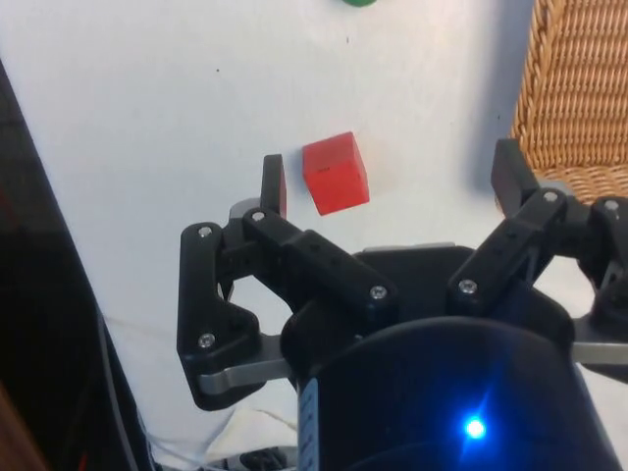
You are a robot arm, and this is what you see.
1. Point column 454, row 88 and the red cube seen at column 337, row 174: distance in m? Reply in plain English.
I get 0.127 metres.
2. Out of the basket seen at column 573, row 108 and point column 39, row 433, which is closer in? Reply in plain English.
That's the basket seen at column 573, row 108.
3. Tell me the distance from the camera to the red cube seen at column 337, row 174. Report lengths in m. Reply in plain English.
The depth is 0.521 metres.
4. What distance separates point column 206, row 131 from the camera in m? Reply in plain English.
0.553 metres.
5. Point column 434, row 62 and point column 36, row 290: which one is nearer to the camera? Reply in plain English.
Looks like point column 434, row 62.
6. Of point column 586, row 89 and point column 401, row 225, which sits deeper in the scene? Reply in plain English.
Point column 401, row 225 is further.
